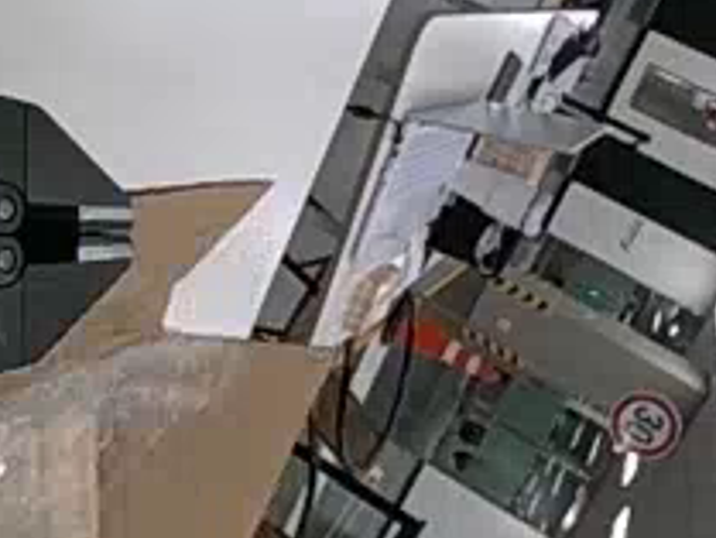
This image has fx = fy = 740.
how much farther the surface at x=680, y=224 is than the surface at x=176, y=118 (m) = 9.54
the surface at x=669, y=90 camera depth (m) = 9.67
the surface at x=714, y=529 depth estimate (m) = 5.30
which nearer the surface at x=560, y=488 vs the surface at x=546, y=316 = surface at x=546, y=316
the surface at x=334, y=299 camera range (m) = 1.15
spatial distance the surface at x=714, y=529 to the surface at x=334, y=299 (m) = 5.27
